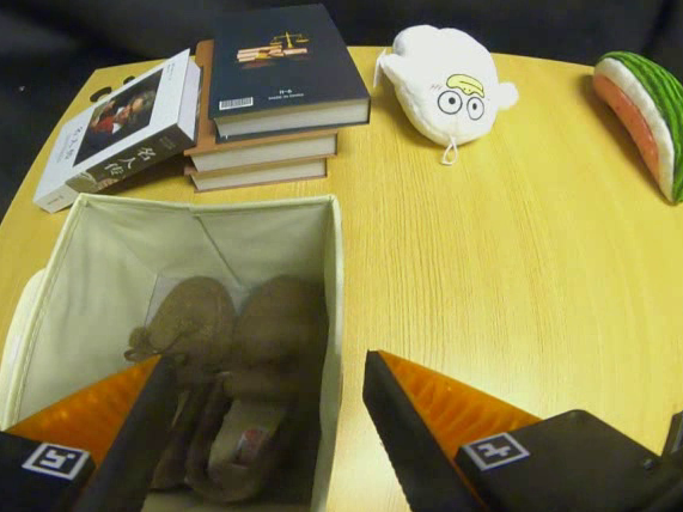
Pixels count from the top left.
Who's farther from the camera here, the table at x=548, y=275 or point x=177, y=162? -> Point x=177, y=162 is farther.
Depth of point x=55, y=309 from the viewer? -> Its depth is about 213 millimetres.
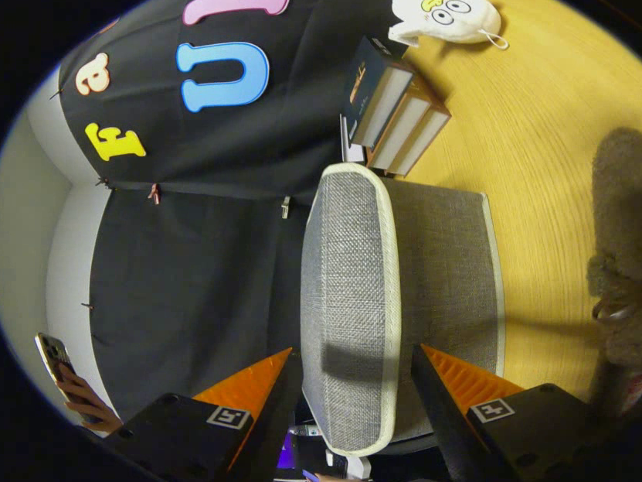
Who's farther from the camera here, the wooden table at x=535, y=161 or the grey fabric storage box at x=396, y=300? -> The wooden table is farther.
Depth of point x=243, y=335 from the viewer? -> Its depth is about 963 millimetres.
